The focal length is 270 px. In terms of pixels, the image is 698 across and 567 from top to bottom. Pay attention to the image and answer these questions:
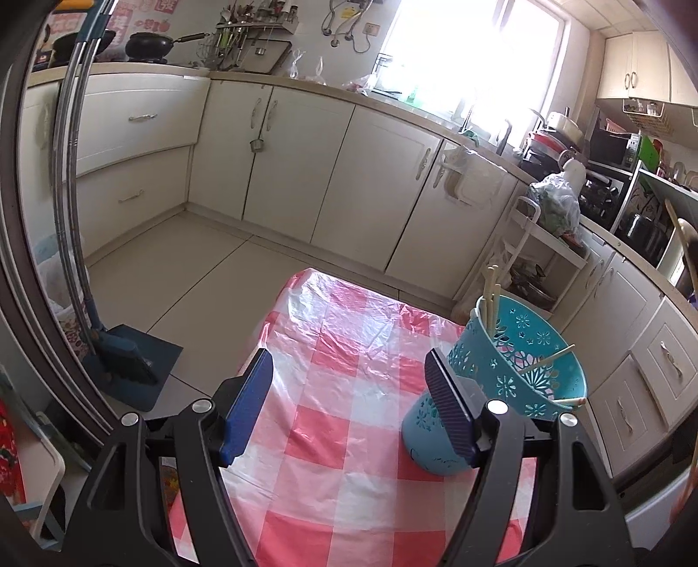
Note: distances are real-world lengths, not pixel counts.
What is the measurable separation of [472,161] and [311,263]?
82.5cm

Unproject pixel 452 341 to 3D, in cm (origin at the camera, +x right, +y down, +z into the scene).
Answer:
(16.9, 9.4, 40.2)

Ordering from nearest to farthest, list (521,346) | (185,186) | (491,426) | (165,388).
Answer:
1. (491,426)
2. (521,346)
3. (165,388)
4. (185,186)

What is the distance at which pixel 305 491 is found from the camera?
0.561 feet

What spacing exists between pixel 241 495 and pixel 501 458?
198 mm

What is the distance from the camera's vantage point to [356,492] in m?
0.183

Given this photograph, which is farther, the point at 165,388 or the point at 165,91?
the point at 165,91

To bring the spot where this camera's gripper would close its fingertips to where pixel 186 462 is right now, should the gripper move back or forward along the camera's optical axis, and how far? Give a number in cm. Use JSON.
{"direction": "back", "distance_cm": 8.2}

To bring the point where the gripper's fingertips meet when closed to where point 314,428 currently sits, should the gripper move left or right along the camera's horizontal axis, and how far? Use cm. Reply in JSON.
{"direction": "left", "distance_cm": 3.0}

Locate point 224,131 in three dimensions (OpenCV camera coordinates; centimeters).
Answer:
(-56.3, -69.6, 99.9)

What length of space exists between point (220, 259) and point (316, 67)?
1.072m

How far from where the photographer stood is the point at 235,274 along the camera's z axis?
1.023 metres

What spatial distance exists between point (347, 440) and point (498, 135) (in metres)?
1.715

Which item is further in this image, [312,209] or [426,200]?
[312,209]

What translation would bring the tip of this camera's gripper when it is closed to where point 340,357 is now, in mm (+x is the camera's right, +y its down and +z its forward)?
(-8, 52, 178)

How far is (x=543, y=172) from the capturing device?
3.650ft

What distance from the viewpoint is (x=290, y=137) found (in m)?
0.991

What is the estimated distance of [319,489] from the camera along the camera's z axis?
0.177m

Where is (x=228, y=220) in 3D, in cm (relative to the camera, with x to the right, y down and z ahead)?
(-60.3, -32.3, 125.3)

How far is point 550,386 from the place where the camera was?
19.3 centimetres

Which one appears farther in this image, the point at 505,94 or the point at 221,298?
the point at 505,94

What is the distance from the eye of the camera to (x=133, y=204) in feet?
2.736

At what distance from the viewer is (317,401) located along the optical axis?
0.824 ft

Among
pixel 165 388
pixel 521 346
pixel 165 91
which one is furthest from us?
pixel 165 91

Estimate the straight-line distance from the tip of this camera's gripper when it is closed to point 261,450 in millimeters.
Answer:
143

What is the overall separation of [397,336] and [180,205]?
4.450 ft

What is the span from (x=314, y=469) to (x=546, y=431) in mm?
196
